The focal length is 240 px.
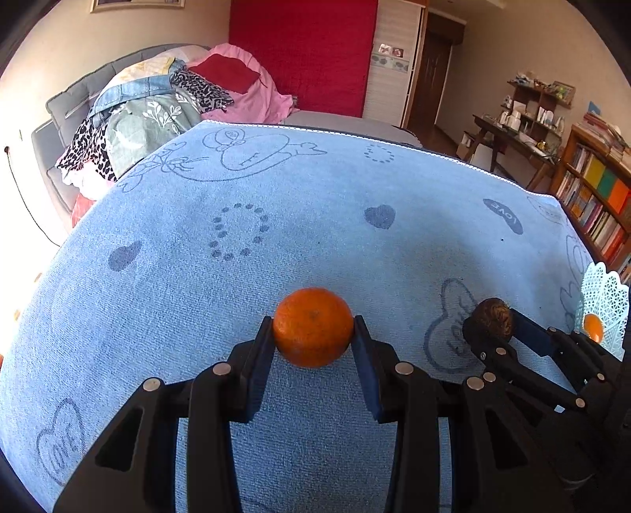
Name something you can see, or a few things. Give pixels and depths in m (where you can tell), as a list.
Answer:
- grey sofa (75, 98)
- bookshelf (599, 197)
- orange mandarin (313, 326): 0.102 m
- blue towel (275, 245): 0.184 m
- desk (508, 133)

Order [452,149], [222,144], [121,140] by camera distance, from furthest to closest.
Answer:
1. [452,149]
2. [121,140]
3. [222,144]

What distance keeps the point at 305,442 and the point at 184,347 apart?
0.087 metres

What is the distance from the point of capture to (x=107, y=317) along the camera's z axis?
123 millimetres

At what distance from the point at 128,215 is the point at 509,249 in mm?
418

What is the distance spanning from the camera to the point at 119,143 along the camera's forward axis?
1.817ft

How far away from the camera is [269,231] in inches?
7.64

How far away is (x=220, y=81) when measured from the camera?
1.107 m

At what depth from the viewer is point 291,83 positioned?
7.530ft

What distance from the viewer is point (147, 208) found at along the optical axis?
0.656 ft

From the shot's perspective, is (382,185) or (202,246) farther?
(382,185)

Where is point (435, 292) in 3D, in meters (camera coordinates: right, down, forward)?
(0.095, 0.025, 0.172)

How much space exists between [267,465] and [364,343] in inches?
3.21

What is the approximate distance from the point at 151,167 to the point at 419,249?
1.105 ft

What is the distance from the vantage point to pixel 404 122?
273.8 centimetres

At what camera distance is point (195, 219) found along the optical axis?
0.641 ft

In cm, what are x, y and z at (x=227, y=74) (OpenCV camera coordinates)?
(-55.9, -121.2, 116.3)

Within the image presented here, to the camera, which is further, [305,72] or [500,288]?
[305,72]
